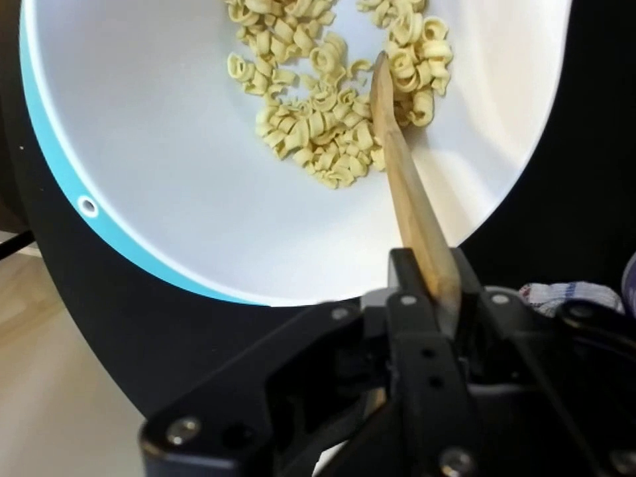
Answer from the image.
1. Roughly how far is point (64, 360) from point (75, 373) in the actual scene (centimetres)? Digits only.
5.5
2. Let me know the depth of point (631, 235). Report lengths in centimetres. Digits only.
40.6
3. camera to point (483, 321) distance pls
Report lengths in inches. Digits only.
4.8
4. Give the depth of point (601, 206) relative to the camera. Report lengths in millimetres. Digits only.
402
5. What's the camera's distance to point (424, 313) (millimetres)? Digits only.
121
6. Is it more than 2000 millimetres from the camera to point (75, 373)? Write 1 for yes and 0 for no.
0
